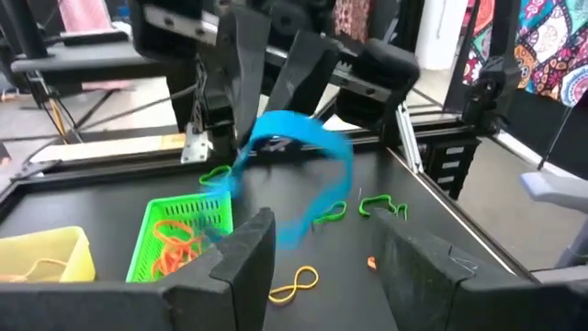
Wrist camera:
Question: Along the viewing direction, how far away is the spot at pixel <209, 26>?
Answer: 7.4 in

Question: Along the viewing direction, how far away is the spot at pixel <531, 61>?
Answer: 84.4 in

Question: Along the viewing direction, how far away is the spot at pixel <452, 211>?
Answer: 19.1 in

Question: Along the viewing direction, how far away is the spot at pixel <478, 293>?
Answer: 2.1 in

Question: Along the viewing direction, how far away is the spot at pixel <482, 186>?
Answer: 79.4 in

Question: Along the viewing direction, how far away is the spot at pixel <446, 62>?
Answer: 155.0 in

